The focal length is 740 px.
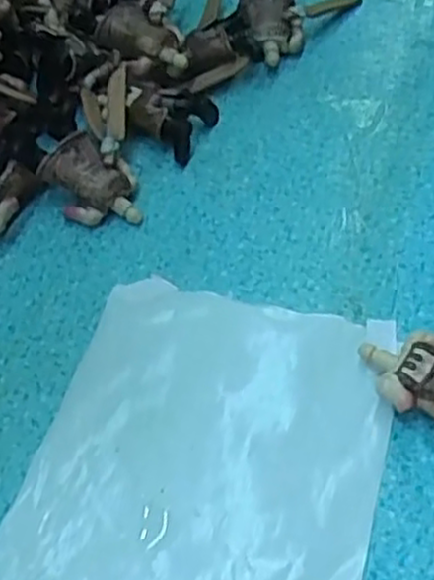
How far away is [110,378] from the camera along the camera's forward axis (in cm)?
28.7

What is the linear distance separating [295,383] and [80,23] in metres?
0.208

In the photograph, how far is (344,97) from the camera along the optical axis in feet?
1.215

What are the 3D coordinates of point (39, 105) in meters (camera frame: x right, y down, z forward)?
(-0.084, -0.088, 0.349)

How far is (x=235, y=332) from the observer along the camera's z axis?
0.296 metres

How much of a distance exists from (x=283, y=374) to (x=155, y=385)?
0.049m

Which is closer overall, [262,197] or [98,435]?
[98,435]

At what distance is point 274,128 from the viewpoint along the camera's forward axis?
14.15 inches

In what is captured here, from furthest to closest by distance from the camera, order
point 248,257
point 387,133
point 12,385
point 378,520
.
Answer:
point 387,133, point 248,257, point 12,385, point 378,520

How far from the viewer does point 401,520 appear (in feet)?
0.836

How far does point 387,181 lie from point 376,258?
4.3 cm

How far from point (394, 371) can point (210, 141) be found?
14.7 centimetres

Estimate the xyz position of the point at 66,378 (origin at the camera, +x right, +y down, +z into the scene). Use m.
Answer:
(-0.059, 0.034, 0.290)

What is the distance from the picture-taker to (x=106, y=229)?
0.330 metres

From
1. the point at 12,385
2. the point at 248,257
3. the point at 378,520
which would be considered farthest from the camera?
the point at 248,257

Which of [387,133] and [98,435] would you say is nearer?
[98,435]

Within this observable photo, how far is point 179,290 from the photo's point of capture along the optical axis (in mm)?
311

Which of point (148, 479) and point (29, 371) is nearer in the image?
point (148, 479)

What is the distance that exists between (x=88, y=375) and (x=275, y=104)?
0.554ft

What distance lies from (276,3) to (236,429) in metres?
0.230

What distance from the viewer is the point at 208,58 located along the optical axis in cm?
36.8

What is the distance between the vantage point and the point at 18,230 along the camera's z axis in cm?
33.3

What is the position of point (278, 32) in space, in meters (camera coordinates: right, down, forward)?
(0.031, -0.132, 0.376)
